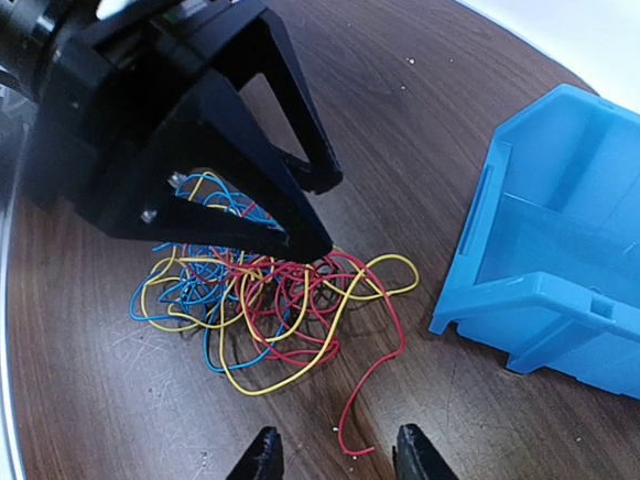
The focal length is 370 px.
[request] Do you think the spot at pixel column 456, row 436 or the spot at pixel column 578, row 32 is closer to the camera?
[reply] Out of the spot at pixel column 456, row 436 and the spot at pixel column 578, row 32, closest to the camera is the spot at pixel column 456, row 436.
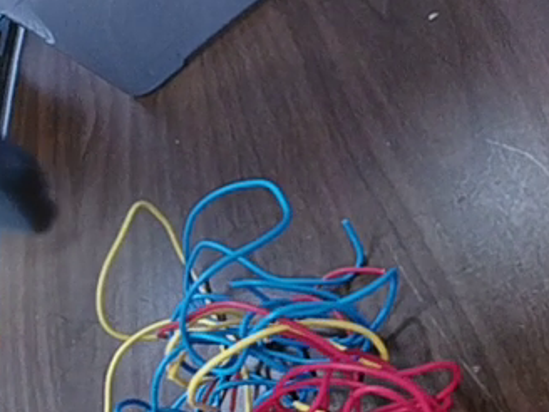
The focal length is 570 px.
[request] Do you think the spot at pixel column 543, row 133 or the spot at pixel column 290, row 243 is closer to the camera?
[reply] Out of the spot at pixel column 543, row 133 and the spot at pixel column 290, row 243, closest to the camera is the spot at pixel column 543, row 133.
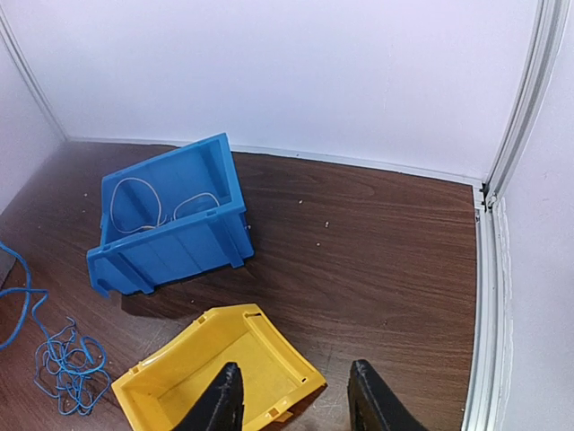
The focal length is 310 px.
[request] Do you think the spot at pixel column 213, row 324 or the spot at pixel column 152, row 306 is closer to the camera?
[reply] Out of the spot at pixel column 213, row 324 and the spot at pixel column 152, row 306, closest to the camera is the spot at pixel column 213, row 324.
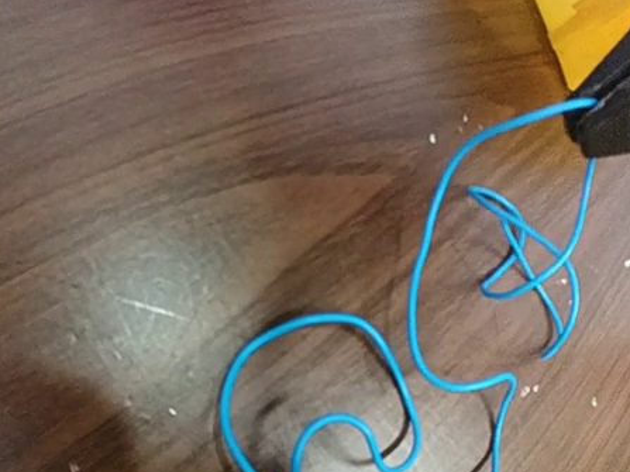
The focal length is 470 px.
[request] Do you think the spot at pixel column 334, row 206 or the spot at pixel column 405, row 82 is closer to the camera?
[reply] Out of the spot at pixel column 334, row 206 and the spot at pixel column 405, row 82, closest to the camera is the spot at pixel column 334, row 206.
